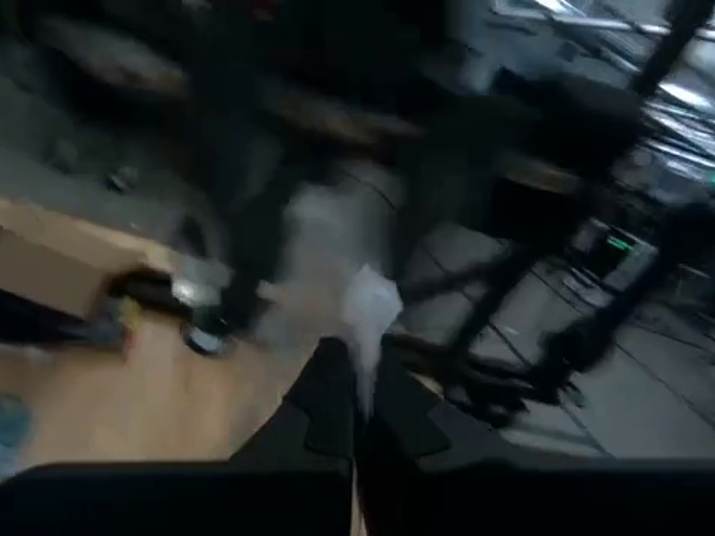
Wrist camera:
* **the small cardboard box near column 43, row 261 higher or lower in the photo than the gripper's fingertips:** higher
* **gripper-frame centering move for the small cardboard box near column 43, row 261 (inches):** 10 to the left, then 3 down
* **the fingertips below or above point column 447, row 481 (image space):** above
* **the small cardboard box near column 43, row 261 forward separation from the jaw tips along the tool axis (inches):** 13
